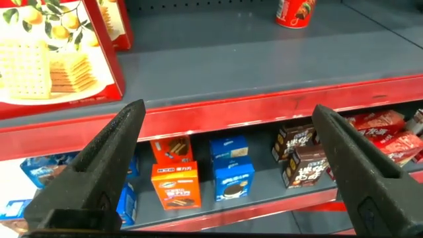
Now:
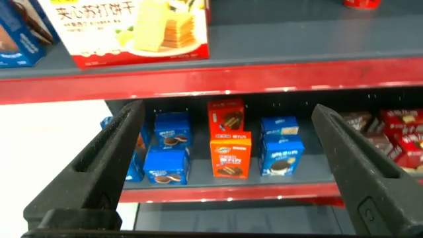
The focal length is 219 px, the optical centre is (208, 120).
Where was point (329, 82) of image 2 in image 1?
[264, 116]
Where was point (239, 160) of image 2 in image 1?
[188, 192]
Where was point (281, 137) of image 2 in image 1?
[230, 161]
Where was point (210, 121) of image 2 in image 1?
[154, 150]
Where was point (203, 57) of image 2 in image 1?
[114, 99]
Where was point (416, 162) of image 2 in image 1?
hidden
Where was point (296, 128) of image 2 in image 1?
[246, 148]
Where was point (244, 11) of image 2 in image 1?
[172, 33]
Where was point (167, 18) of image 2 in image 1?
[49, 60]
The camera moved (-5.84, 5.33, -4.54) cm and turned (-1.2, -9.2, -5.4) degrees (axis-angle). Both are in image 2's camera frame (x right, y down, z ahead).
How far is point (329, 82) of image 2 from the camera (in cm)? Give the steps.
Same point in image 1: (264, 116)
Lens distortion: small
Corrected for the turn = (264, 116) rotated by (1.2, 9.2, 5.4) degrees = (304, 118)
Parallax in y = 118 − 82 = 36 px
Pixels from centre = 118 − 120 = -2 px
Depth = (focal length × move down − pixels from centre × move ahead) ÷ parallax = (219 × 5.33 − (-2) × (-4.54)) ÷ 36 = (1167.27 − 9.08) ÷ 36 = 1158.19 ÷ 36 = 32.2 cm
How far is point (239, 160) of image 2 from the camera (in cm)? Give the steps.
Same point in image 1: (188, 192)
Lens distortion: small
Corrected for the turn = (188, 192) rotated by (1.2, 9.2, 5.4) degrees = (217, 186)
Parallax in y = 186 − 160 = 26 px
Pixels from centre = 186 − 120 = 66 px
Depth = (focal length × move down − pixels from centre × move ahead) ÷ parallax = (219 × 5.33 − 66 × (-4.54)) ÷ 26 = (1167.27 − (-299.64)) ÷ 26 = 1466.91 ÷ 26 = 56.4 cm
